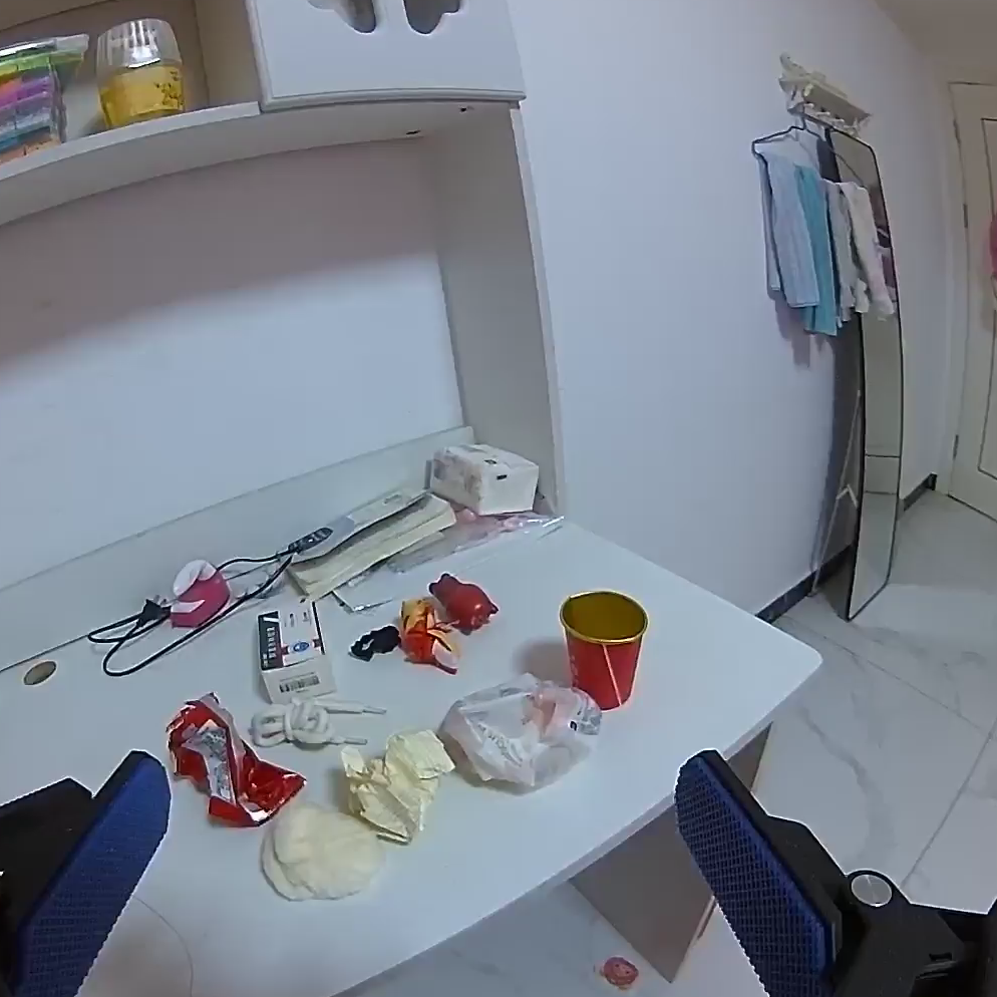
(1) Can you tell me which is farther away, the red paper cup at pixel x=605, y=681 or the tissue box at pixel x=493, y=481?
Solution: The tissue box.
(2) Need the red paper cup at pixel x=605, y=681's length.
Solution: I'd put the red paper cup at pixel x=605, y=681 at 9.7 cm.
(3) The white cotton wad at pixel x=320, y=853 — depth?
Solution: Around 38.6 cm.
